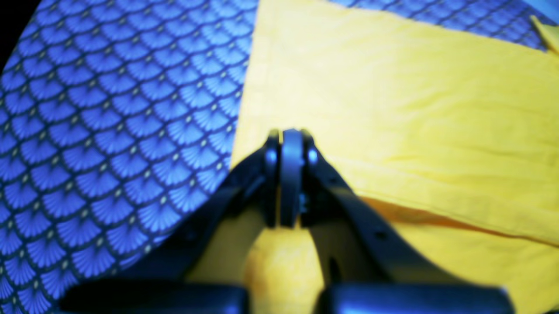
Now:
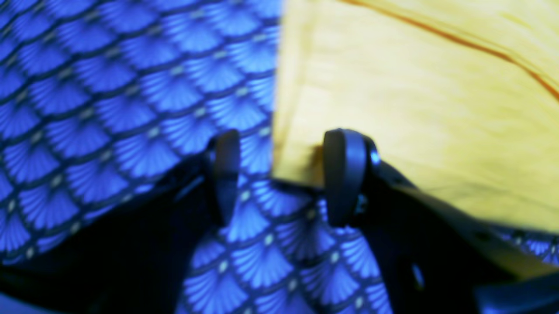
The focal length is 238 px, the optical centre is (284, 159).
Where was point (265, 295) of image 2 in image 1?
out of view
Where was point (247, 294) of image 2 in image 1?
out of view
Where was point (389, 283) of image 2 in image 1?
on the gripper
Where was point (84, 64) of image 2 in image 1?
[75, 258]
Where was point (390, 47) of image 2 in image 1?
hidden
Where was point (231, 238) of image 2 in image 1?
out of view
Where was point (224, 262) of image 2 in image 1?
out of view
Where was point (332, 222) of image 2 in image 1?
on the gripper
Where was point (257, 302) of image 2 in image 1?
out of view
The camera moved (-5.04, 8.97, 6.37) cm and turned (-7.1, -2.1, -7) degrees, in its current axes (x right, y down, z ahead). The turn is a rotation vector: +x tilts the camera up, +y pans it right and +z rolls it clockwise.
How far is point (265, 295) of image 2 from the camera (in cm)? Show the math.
Match in image 1: out of view, so can't triangulate
Estimated depth ≈ 12.5 cm
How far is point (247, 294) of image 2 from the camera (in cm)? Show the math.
Match in image 1: out of view, so can't triangulate
Estimated depth ≈ 12.4 cm
